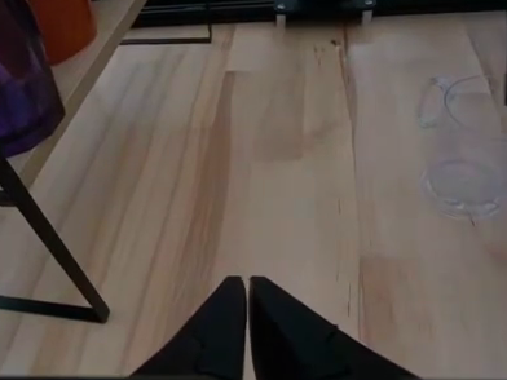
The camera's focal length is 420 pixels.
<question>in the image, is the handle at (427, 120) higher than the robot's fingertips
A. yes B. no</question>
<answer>A</answer>
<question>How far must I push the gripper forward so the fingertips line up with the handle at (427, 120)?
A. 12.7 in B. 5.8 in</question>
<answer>A</answer>
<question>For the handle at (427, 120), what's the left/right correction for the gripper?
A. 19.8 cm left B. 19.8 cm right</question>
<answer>B</answer>
